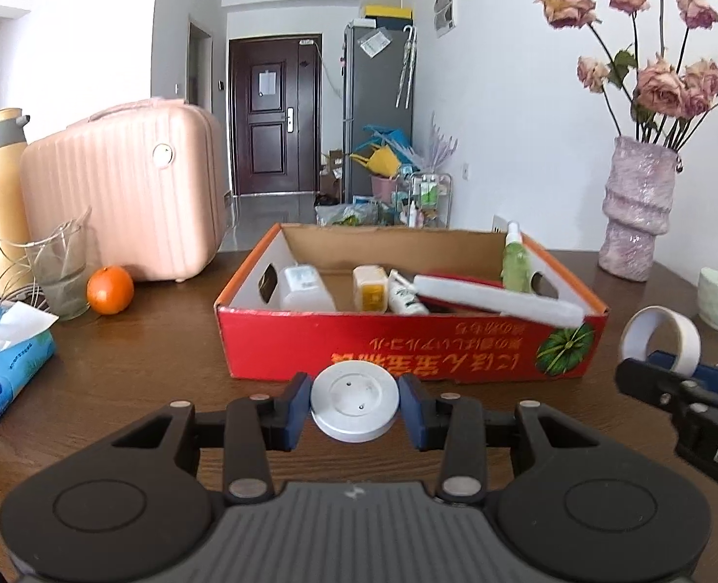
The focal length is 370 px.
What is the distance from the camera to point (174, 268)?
17.12 inches

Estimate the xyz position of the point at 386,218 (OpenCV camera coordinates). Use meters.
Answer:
(0.188, -0.505, 2.476)

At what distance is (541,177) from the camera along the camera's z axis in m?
1.124

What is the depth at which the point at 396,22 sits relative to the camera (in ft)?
7.938

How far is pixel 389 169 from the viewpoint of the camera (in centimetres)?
246.0

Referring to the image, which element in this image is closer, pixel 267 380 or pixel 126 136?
pixel 267 380

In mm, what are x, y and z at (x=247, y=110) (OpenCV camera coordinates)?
(-1408, -2291, 4058)

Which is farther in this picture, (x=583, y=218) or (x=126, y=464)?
(x=583, y=218)

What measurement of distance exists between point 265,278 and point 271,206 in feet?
12.590

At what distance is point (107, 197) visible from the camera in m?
0.374

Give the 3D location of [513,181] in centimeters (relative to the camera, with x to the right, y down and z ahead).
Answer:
(61.8, -43.9, 132.1)

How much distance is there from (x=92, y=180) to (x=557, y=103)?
124.5 cm

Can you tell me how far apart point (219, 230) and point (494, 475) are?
0.450m

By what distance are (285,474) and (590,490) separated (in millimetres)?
200

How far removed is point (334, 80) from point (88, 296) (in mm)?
4502

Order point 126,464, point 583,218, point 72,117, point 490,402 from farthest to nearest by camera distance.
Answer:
point 72,117
point 583,218
point 490,402
point 126,464

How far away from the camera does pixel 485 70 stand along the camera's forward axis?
141.1 centimetres

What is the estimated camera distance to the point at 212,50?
3.129 meters

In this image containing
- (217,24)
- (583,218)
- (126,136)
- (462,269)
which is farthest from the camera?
(217,24)

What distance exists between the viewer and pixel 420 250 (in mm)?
473

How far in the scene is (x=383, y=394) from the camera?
0.135 meters

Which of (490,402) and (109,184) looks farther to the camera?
(109,184)

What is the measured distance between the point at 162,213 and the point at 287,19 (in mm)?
4547
